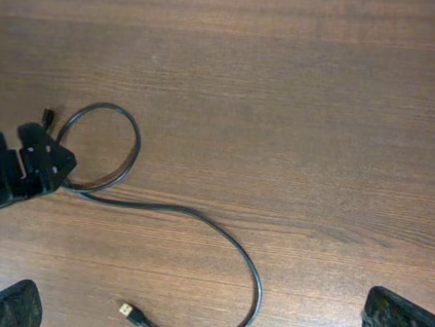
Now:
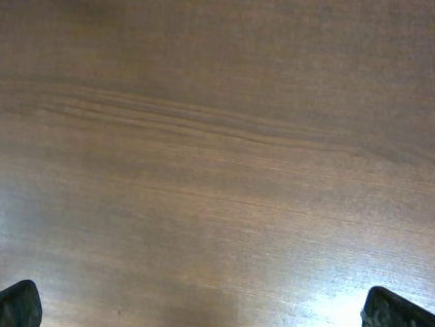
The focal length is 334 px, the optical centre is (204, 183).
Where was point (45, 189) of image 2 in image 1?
[26, 271]
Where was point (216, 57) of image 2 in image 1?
[189, 153]
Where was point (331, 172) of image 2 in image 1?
[291, 251]
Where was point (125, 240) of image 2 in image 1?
[101, 320]
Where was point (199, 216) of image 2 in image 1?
[173, 295]
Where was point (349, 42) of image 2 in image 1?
[298, 143]
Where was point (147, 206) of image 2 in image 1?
[124, 286]
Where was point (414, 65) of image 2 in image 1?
[351, 161]
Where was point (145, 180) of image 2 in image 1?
[123, 261]
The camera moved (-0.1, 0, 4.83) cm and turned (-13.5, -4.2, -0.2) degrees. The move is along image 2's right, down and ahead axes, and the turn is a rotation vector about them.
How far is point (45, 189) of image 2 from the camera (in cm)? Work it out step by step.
Same point in image 1: (26, 271)
Lens distortion: small
Without the rotation = (26, 271) rotated by (13.5, 4.2, 0.2) degrees = (61, 188)
Disparity in x = 61 − 45 = 16 px
Pixels from centre = 61 − 204 = -143 px
Depth = (focal length × move right − pixels from centre × move ahead) ÷ disparity = (334 × (-0.1) − (-143) × 4.83) ÷ 16 = (-33.4 − (-690.69)) ÷ 16 = 657.29 ÷ 16 = 41.1 cm
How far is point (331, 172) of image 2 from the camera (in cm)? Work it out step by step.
Same point in image 1: (291, 251)
Lens distortion: small
Without the rotation = (291, 251) rotated by (13.5, 4.2, 0.2) degrees = (316, 172)
Disparity in x = 316 − 331 = -15 px
Pixels from centre = 316 − 204 = 112 px
Depth = (focal length × move right − pixels from centre × move ahead) ÷ disparity = (334 × (-0.1) − 112 × 4.83) ÷ (-15) = (-33.4 − 540.96) ÷ (-15) = -574.36 ÷ (-15) = 38.3 cm
